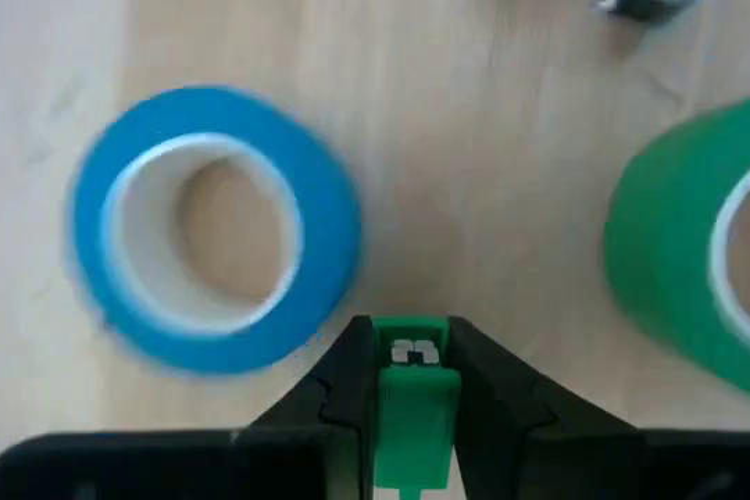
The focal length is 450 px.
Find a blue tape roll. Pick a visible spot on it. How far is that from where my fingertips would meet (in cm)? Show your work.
Where the fingertips would meet: pixel (406, 333), depth ≈ 11.0 cm
Blue tape roll: pixel (213, 228), depth ≈ 12.0 cm
Ahead = object depth - fingertip depth = 12.0 - 11.0 = 1.0 cm
Right of the fingertips ≈ -5.1 cm
Down from the fingertips ≈ -2.6 cm
Straight-line distance = √(ahead² + right² + down²) = √(1.0² + (-5.1)² + (-2.6)²) = 5.8 cm
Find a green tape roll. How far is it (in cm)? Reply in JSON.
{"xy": [714, 260], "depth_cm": 8.2}
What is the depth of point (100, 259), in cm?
9.8
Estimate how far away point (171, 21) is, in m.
0.116
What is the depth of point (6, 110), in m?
0.124
